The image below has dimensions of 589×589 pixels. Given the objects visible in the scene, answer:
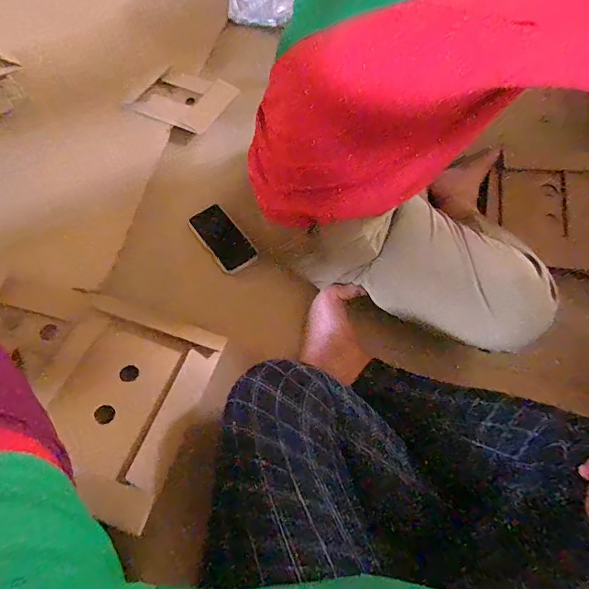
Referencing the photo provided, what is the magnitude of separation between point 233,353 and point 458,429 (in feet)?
1.165

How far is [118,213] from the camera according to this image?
2.912 ft

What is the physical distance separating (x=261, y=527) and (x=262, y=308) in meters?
0.375

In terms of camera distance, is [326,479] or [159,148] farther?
[159,148]

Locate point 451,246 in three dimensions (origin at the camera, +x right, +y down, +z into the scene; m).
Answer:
(0.235, -0.073, 0.640)

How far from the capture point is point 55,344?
0.678 m

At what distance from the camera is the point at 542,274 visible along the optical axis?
607 mm

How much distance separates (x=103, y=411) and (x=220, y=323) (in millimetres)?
234

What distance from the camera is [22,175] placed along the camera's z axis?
915 millimetres

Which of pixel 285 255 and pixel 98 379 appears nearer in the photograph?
pixel 98 379

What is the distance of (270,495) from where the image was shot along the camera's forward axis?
51.4 cm

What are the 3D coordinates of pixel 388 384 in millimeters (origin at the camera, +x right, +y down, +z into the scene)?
(137, 131, 639)

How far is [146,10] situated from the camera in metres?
1.247

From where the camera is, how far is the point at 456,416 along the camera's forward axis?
59.0cm

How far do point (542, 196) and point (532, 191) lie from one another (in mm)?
21

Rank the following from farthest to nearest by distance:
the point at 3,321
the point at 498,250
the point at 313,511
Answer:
the point at 3,321 → the point at 498,250 → the point at 313,511

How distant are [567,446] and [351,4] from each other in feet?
2.017

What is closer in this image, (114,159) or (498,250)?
(498,250)

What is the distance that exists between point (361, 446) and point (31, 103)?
1095 mm

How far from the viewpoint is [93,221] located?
0.880m

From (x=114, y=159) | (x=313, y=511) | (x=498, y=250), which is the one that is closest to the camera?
(x=313, y=511)

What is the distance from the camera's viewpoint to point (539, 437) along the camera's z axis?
53.7 cm

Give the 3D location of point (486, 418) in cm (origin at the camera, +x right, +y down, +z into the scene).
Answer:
(24.9, 15.9, 57.6)
